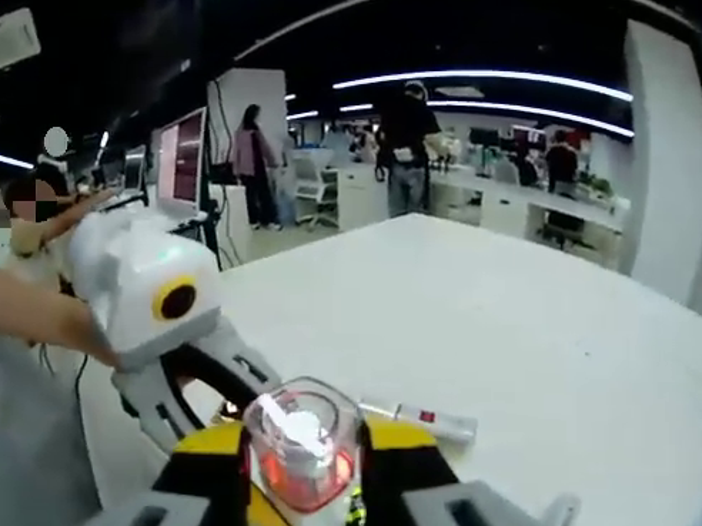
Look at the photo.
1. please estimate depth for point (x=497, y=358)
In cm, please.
roughly 37.0cm
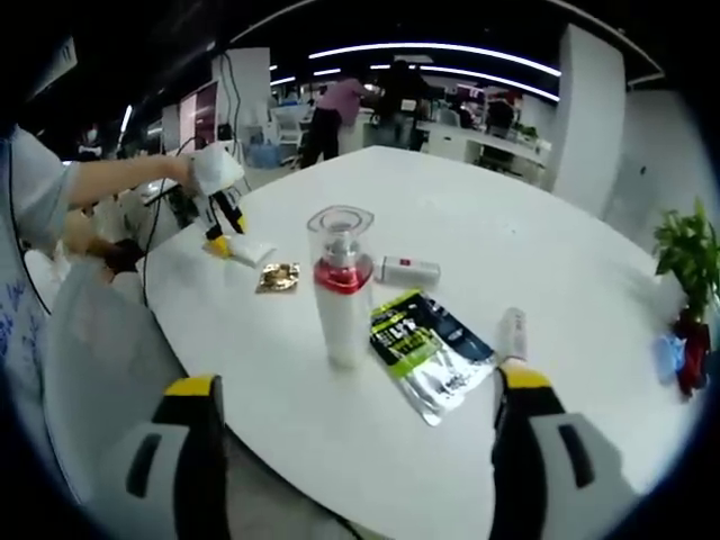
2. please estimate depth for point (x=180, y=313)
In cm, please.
roughly 28.8cm
